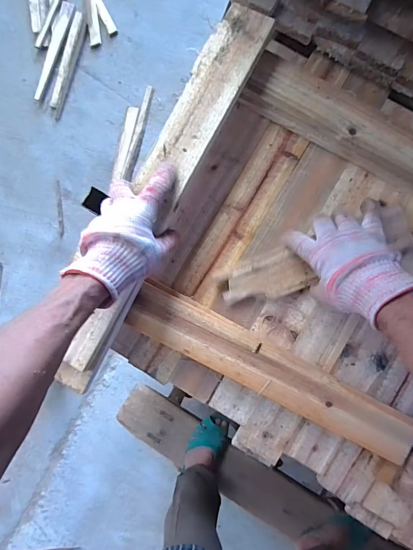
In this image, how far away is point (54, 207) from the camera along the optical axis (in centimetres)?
166.1

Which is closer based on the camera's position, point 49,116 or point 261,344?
point 261,344

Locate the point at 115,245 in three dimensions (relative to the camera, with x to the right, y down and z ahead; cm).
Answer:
(-9.7, -3.1, 37.7)

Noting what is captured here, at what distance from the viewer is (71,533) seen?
60.56 inches

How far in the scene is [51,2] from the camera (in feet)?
5.86

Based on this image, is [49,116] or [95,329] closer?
[95,329]

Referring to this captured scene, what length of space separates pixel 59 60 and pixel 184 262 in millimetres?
1732

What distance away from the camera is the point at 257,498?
1.00 meters

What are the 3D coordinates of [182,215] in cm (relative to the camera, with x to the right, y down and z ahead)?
(-3.4, -8.3, 49.7)

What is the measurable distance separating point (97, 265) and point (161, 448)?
0.89 meters

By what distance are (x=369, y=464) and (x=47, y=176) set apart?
1.71m

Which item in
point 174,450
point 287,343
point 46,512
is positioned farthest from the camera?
point 46,512

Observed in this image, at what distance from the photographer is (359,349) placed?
1.511 ft

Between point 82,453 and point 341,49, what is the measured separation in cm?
171.8

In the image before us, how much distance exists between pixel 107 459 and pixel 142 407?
678 millimetres

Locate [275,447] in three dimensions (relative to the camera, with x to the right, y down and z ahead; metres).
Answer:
(0.094, 0.236, 0.457)

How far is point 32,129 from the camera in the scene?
1704 millimetres

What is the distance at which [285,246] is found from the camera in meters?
0.46

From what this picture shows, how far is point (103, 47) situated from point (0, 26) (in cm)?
51.0

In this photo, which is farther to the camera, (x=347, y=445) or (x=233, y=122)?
(x=233, y=122)

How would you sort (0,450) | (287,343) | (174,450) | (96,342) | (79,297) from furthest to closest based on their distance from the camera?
(174,450), (287,343), (96,342), (79,297), (0,450)

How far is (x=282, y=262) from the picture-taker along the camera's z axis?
1.506ft

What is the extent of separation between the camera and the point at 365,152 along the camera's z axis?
46.3 cm
